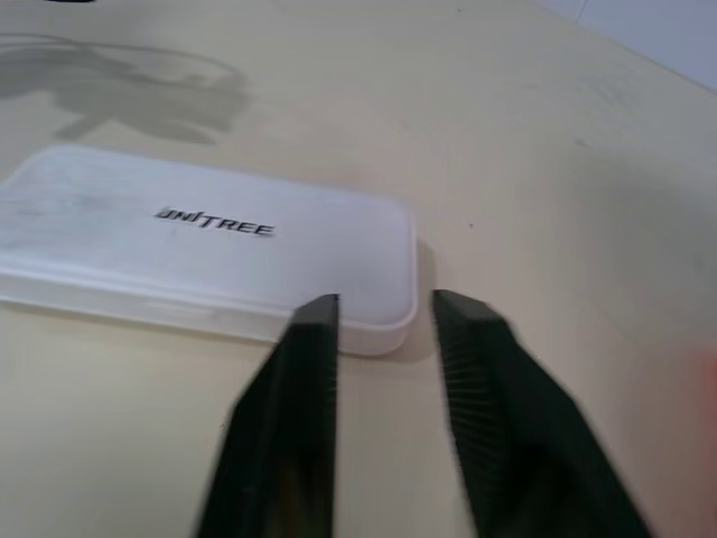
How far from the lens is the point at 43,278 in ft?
0.519

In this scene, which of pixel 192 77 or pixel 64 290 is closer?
pixel 64 290

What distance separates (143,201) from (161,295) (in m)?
0.050

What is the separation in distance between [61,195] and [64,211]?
1.0 cm

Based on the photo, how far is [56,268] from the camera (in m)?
0.159

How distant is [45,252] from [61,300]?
0.019 meters

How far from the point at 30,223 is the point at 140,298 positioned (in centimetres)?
5.6

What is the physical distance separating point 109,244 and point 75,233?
15 mm

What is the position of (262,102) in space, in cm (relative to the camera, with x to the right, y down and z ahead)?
(-6.6, -12.2, 32.0)

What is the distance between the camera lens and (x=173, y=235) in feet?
0.577

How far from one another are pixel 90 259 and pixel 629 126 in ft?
1.385

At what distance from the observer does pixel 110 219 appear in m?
0.178

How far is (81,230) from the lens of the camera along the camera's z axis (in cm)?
17.2

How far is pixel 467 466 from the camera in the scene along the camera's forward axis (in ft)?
0.249

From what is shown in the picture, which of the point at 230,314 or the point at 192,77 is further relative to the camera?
the point at 192,77

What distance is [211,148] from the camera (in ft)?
0.904

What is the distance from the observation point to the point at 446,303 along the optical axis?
90 mm

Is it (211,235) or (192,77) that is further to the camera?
(192,77)

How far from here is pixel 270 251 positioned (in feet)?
0.581

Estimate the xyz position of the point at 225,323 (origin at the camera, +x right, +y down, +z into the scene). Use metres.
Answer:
(-0.047, 0.020, 0.164)

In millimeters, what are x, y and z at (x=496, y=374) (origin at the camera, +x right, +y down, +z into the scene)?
(22, 16, 67)
